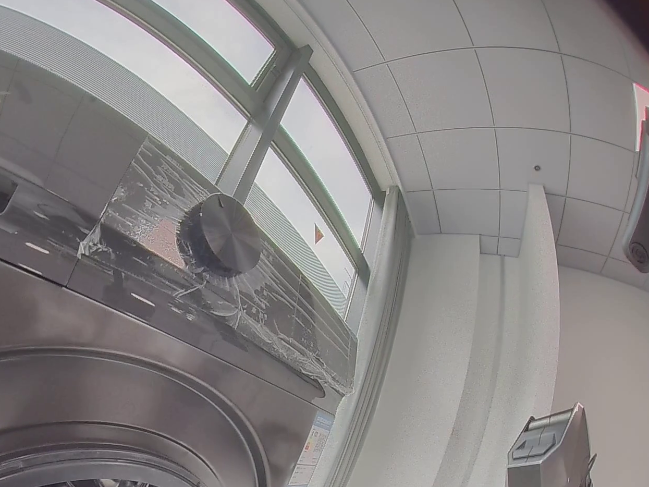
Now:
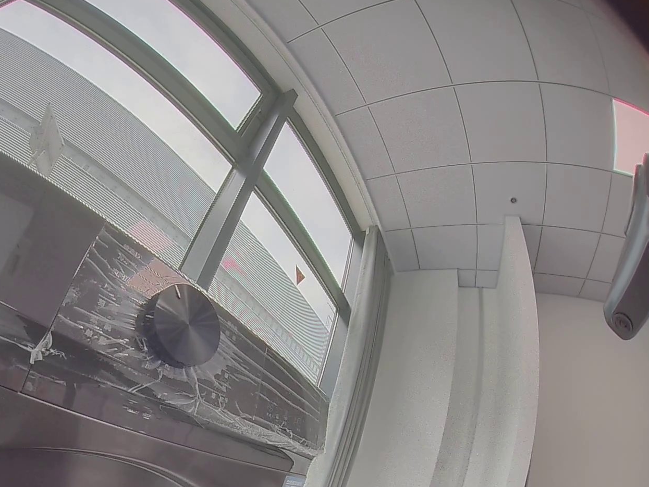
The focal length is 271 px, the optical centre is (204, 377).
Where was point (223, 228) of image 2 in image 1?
[240, 185]
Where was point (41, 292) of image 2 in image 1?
[91, 187]
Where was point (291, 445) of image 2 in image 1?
[323, 376]
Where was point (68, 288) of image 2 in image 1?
[116, 186]
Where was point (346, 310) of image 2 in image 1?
[365, 271]
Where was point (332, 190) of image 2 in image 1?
[351, 148]
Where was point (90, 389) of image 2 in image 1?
[136, 289]
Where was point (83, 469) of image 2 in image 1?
[125, 378]
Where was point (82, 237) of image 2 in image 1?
[127, 144]
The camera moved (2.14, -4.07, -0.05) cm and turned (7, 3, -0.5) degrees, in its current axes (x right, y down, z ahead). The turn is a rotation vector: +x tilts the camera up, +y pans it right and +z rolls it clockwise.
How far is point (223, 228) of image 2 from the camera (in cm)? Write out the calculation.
Same point in image 1: (240, 185)
Lens distortion: too large to triangulate
Depth ~ 100.2 cm
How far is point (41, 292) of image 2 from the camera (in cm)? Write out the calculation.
Same point in image 1: (91, 187)
Lens distortion: too large to triangulate
Depth ~ 12.8 cm
